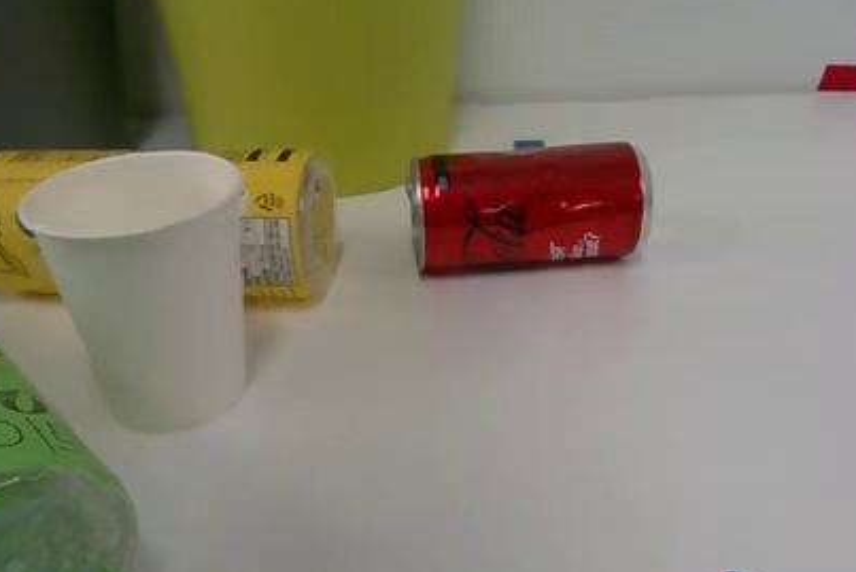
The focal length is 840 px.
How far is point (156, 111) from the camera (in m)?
0.603
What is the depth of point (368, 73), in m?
0.442
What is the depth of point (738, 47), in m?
0.592
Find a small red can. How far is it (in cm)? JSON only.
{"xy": [608, 200], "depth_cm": 36.5}
